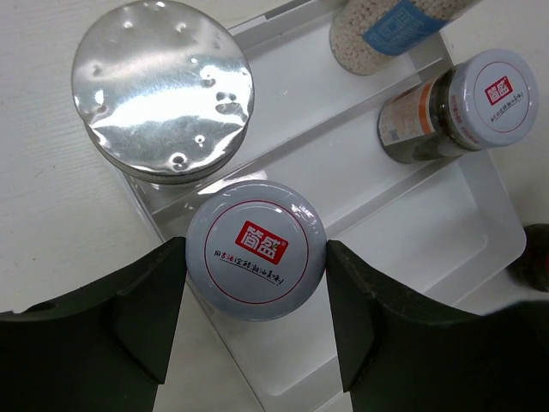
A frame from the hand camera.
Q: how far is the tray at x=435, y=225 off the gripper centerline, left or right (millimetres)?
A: Right 160 mm
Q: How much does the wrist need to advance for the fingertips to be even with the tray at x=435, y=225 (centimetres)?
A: Approximately 10.5 cm
